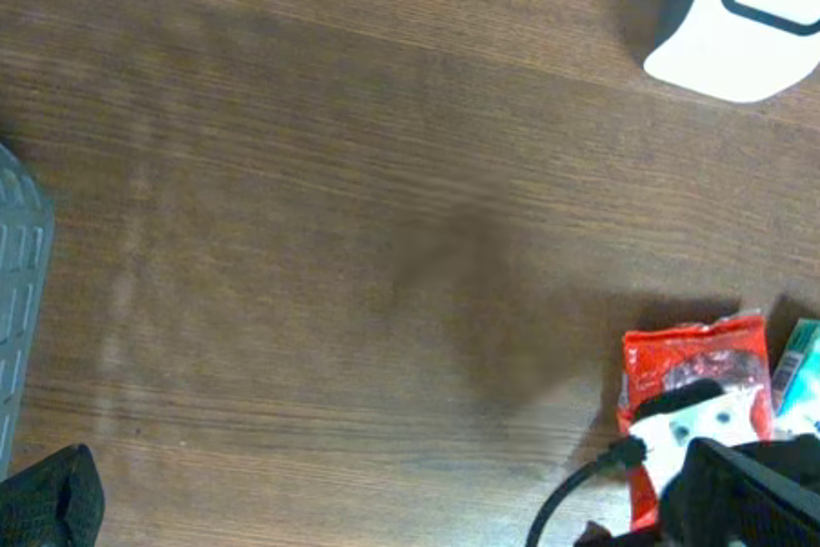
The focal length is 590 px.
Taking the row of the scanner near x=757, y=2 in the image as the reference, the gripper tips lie below it.
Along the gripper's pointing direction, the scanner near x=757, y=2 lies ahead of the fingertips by 298mm.
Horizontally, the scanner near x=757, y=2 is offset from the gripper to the right.
